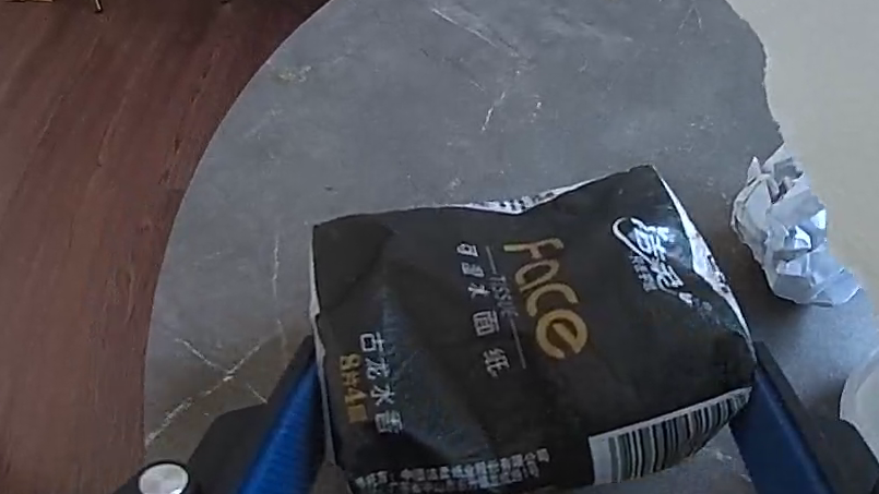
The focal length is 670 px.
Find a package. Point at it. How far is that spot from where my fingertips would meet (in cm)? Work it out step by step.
Where the fingertips would meet: pixel (531, 351), depth ≈ 13.1 cm
Package: pixel (559, 337), depth ≈ 10.4 cm
Forward = object depth - fingertip depth = 10.4 - 13.1 = -2.7 cm
Right of the fingertips ≈ 0.4 cm
Down from the fingertips ≈ -0.9 cm
Straight-line distance = √(forward² + right² + down²) = √((-2.7)² + 0.4² + (-0.9)²) = 2.9 cm
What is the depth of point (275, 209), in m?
0.168
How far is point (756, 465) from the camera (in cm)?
9.7
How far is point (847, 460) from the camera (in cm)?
7.9
